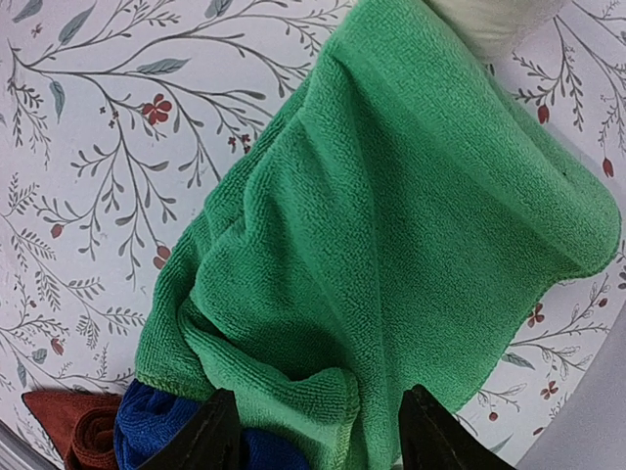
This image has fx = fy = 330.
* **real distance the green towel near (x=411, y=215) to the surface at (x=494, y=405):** 135mm
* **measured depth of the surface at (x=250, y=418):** 126mm
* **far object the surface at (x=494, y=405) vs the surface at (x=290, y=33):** the surface at (x=494, y=405)
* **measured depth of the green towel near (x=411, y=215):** 126mm
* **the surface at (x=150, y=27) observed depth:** 135mm
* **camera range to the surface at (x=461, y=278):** 129mm
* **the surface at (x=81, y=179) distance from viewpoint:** 148mm
